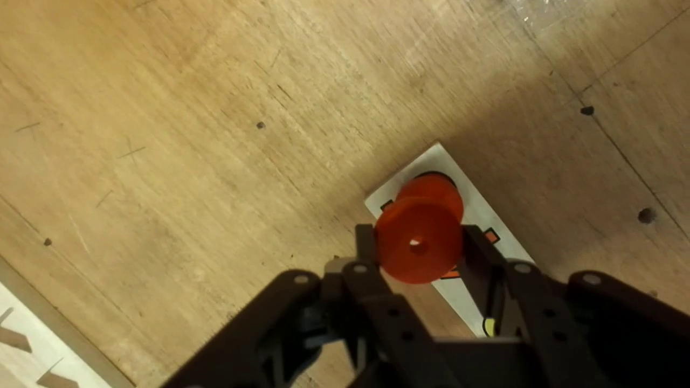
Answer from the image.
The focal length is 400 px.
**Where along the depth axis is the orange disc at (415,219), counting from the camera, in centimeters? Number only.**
15.6

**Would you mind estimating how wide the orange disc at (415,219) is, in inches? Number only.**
1.4

